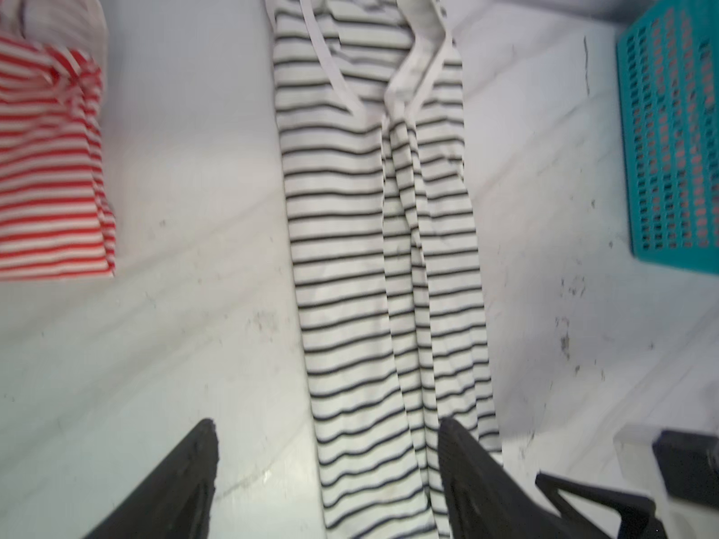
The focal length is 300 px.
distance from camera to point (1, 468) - 19 centimetres.
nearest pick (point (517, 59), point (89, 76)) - Point (89, 76).
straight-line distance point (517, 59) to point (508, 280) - 24 centimetres.
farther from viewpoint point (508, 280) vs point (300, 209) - Point (508, 280).
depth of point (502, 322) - 35 centimetres.
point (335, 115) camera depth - 28 centimetres.
